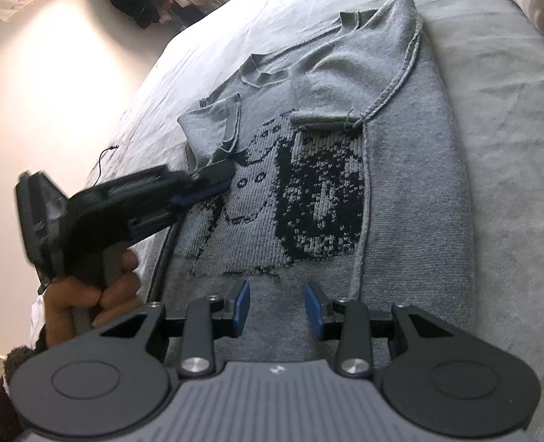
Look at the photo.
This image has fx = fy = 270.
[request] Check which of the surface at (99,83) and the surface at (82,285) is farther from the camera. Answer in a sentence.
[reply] My answer is the surface at (99,83).
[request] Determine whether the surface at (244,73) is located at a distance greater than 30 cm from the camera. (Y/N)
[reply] Y.
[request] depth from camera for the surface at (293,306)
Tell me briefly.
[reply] 16.7 cm or so.
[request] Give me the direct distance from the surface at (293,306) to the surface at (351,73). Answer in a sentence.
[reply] It's about 21.2 cm.
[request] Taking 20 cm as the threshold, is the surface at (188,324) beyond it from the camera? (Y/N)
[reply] N.
